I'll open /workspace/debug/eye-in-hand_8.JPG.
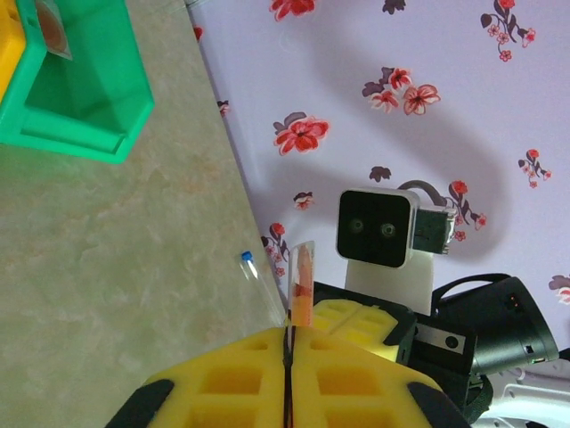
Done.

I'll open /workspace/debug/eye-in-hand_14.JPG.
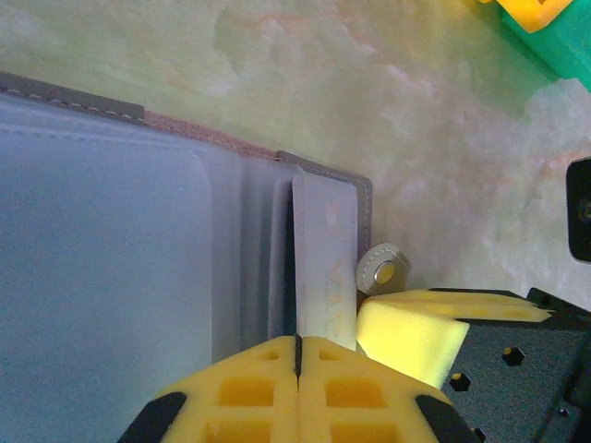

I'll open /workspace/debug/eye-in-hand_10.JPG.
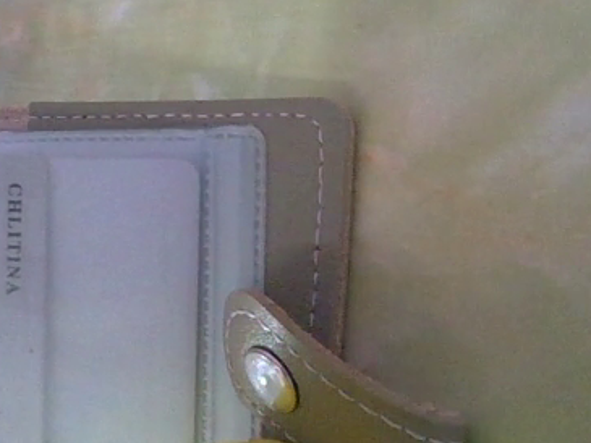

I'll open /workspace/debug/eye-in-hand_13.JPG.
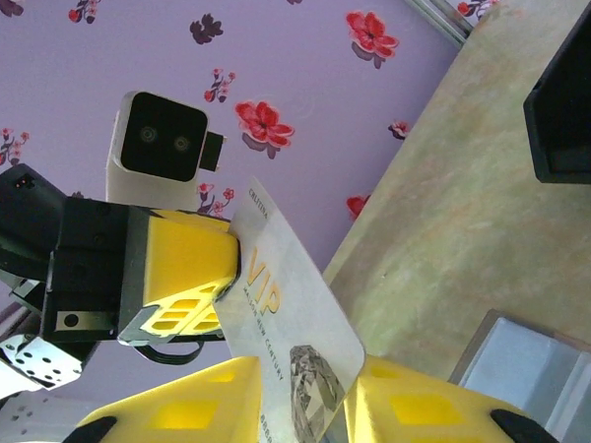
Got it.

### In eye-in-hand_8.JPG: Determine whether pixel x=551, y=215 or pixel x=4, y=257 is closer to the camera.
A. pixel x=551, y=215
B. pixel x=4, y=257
B

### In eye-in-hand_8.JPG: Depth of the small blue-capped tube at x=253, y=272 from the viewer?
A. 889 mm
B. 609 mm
B

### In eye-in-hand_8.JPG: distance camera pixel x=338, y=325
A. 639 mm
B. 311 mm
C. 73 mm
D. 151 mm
D

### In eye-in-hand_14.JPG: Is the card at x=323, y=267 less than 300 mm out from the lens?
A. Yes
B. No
A

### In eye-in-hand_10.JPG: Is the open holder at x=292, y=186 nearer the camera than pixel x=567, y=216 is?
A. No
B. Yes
A

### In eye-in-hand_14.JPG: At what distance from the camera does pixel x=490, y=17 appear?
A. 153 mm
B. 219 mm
B

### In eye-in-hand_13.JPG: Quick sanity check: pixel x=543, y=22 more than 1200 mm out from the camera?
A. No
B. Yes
A

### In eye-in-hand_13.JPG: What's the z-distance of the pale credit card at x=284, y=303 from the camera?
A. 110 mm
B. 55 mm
A

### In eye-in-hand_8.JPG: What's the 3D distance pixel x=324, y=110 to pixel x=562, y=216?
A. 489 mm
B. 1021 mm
A

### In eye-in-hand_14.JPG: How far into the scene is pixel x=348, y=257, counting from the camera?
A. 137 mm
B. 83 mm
A

